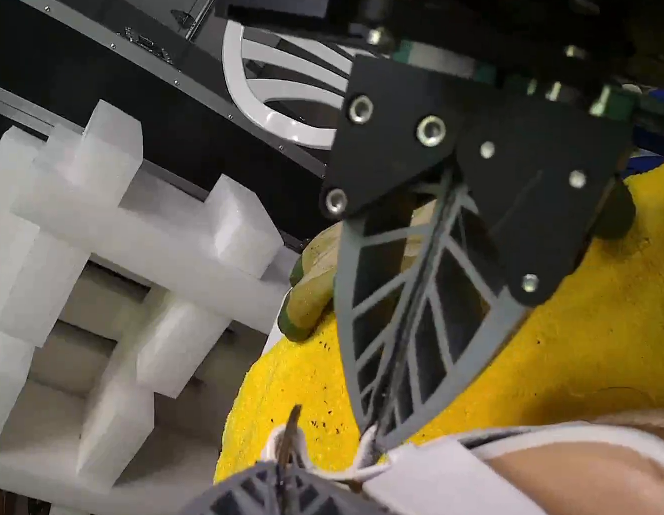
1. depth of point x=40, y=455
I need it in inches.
34.7
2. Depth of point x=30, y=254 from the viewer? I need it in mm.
689
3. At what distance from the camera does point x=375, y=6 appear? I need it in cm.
7.5
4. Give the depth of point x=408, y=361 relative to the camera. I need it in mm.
109
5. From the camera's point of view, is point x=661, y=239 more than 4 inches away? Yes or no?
Yes
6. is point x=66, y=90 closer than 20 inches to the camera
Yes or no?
No
